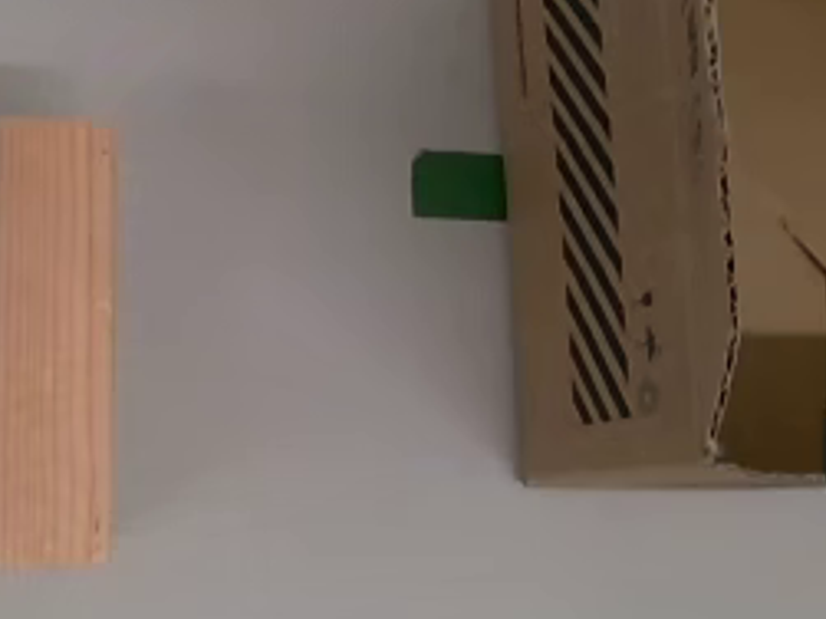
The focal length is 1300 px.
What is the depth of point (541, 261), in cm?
43.7
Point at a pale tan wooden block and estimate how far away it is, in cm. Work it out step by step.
Position in the image: (41, 459)
Edge pixels: (33, 569), (52, 122)
Apparent size = √((52 - 33)² + (569 - 122)²) = 447 px
Actual size ≈ 12.1 cm
Depth = focal length · actual size / apparent size = 1300 · 12.1 / 447 = 35.2 cm
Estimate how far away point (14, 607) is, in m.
0.387
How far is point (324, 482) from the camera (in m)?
0.423
